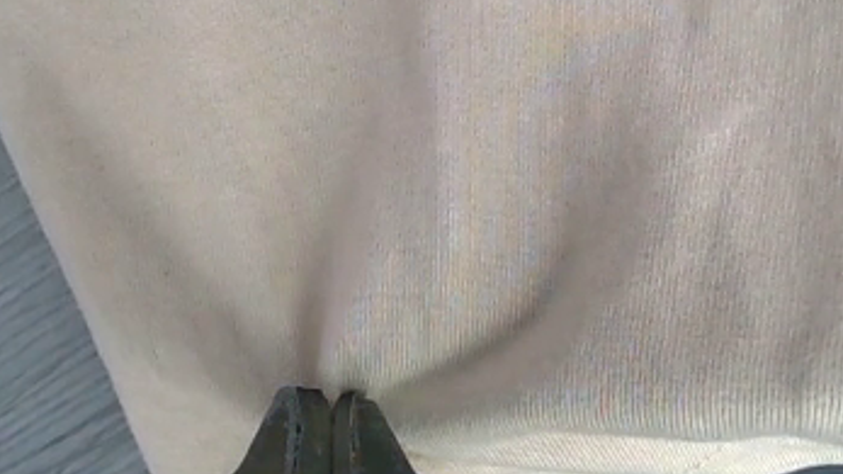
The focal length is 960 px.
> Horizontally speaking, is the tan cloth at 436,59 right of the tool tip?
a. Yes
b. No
a
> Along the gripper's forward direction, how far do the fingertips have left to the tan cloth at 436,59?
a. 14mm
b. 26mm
b
